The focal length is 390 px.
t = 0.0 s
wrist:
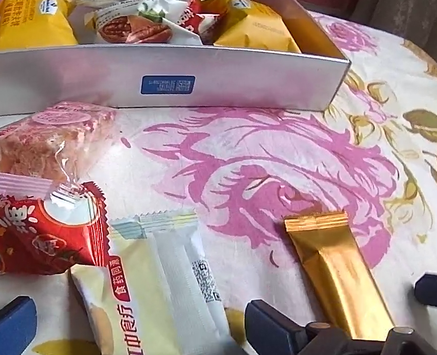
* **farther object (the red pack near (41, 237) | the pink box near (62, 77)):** The pink box.
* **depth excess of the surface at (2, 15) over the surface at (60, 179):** 0.08 m.
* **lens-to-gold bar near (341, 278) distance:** 0.17 m.
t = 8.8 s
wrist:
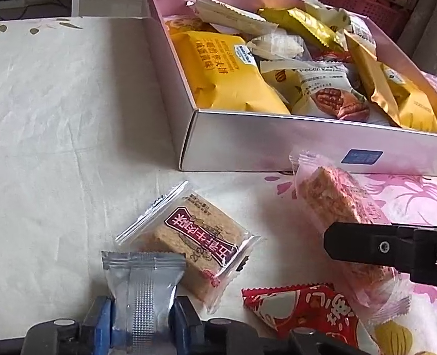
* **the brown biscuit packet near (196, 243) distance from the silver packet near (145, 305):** 0.04 m.
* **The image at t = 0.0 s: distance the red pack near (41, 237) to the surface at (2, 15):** 0.18 m.
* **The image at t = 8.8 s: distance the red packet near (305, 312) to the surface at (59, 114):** 0.18 m.
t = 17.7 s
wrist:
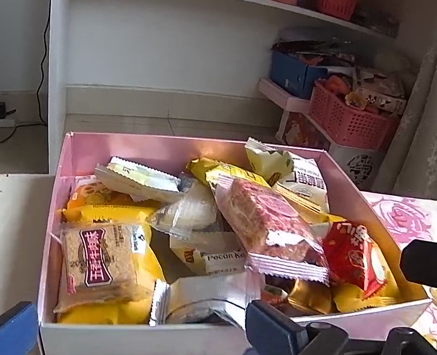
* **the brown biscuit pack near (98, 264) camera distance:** 0.18 m.
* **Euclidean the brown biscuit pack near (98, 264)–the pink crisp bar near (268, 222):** 0.09 m.
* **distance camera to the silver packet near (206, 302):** 0.19 m.
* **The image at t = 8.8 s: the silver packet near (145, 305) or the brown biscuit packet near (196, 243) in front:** The silver packet.
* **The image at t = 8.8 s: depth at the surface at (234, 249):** 0.18 m.
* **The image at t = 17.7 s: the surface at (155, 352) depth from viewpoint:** 0.18 m.
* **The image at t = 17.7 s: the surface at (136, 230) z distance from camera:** 0.23 m.
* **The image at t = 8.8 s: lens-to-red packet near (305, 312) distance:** 0.17 m.
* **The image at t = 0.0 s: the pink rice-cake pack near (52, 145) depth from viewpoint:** 0.14 m.
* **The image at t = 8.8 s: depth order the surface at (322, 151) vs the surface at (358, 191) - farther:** The surface at (322, 151).
